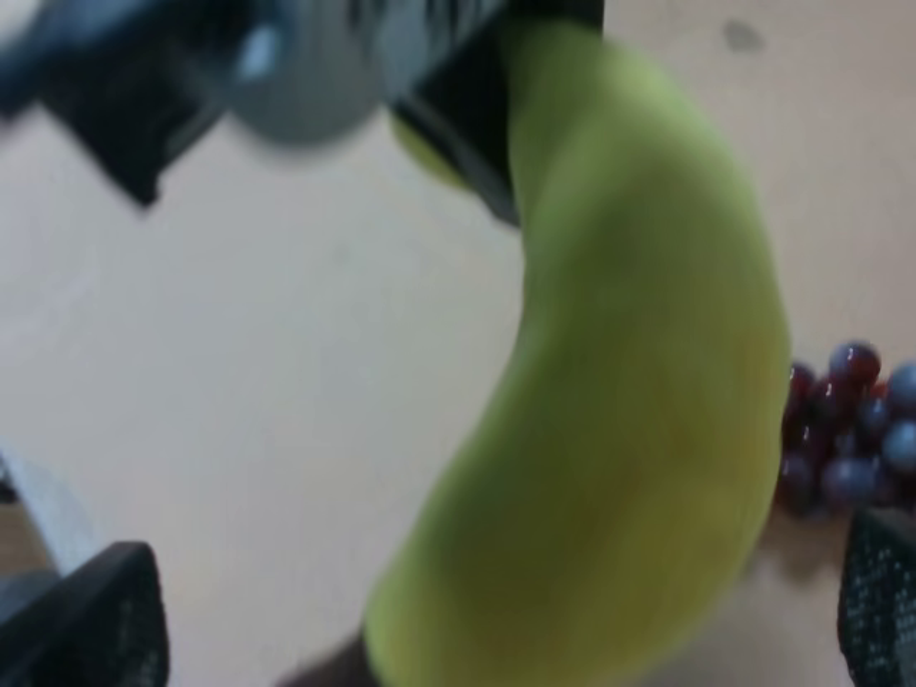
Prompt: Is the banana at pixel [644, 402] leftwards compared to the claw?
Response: Nope

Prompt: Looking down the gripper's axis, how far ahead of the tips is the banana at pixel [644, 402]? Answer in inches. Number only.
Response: 1.0

